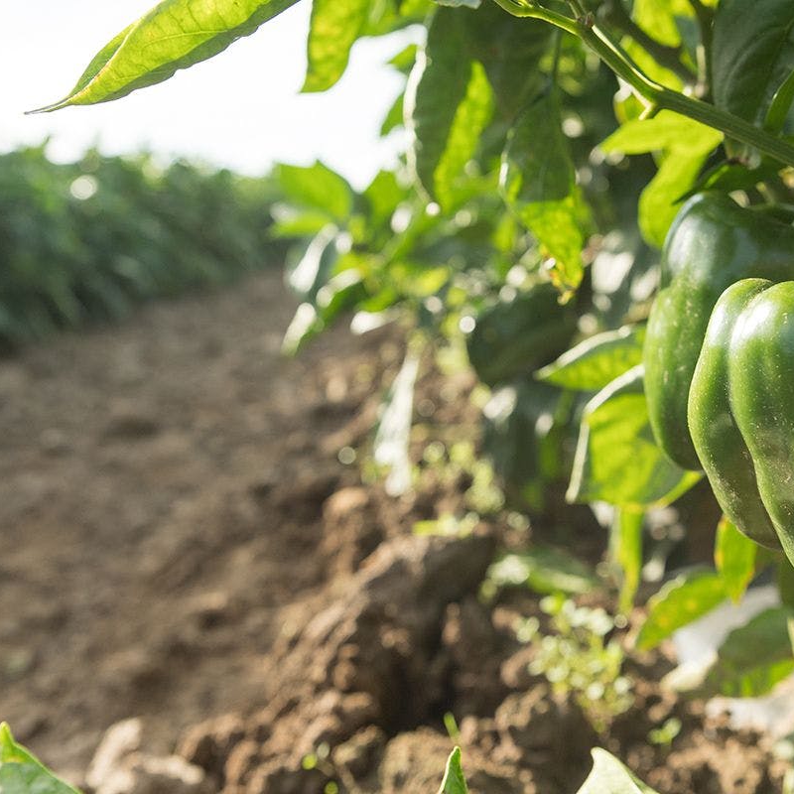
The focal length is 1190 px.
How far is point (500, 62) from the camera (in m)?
0.455
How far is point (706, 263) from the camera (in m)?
0.368
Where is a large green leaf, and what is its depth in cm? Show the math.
Location: (447, 107)
Edge pixels: (443, 210), (452, 8)
Apparent size = sqrt((452 - 443)^2 + (210 - 8)^2) = 202 px
Physical size: about 7.9 cm
Distance = focal length * physical size / apparent size = 1190 * 7.9 / 202 = 46.5 cm
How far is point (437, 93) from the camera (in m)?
0.461
